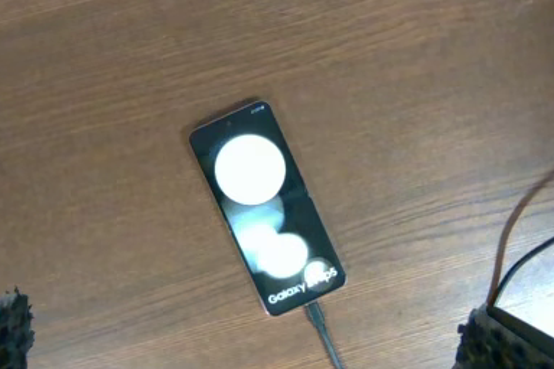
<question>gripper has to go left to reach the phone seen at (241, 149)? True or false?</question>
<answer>True</answer>
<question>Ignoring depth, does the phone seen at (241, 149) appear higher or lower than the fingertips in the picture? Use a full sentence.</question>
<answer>The phone seen at (241, 149) is higher in the picture.</answer>
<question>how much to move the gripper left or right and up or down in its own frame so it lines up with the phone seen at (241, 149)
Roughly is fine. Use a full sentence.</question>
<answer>The in-plane displacement from the gripper axis to the phone seen at (241, 149) amounts to 0.01 m to the left and 0.08 m down.</answer>
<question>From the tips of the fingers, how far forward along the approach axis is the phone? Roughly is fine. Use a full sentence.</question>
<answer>The remaining forward travel before the fingers are even with the phone is 0.27 m.</answer>
